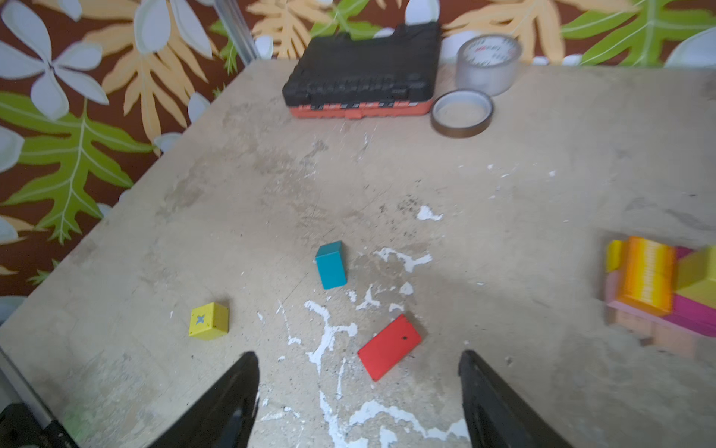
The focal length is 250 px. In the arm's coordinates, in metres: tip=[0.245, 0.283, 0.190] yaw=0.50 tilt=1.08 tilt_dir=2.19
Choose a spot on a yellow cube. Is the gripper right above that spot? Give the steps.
Yellow cube: pixel (210, 316)
Spot straight below the gripper: (396, 390)
Error right in the image ≈ -0.205 m
Error up in the image ≈ 0.070 m
Image right, in the arm's axes = (cos(yaw), sin(yaw)) = (cos(0.50), sin(0.50)) = (0.878, 0.479)
Image up, in the arm's axes = (-sin(yaw), cos(yaw)) = (-0.479, 0.878)
Move = error right · image right + error up · image up = -0.205 · (0.878, 0.479) + 0.070 · (-0.479, 0.878) = (-0.214, -0.037) m
Target = tip + move = (0.245, 0.283) + (-0.214, -0.037) = (0.031, 0.246) m
Length of the move = √((-0.214)² + (-0.037)²) = 0.217 m
Lined up (within 0.02 m)? 0.217 ≥ 0.02, so no
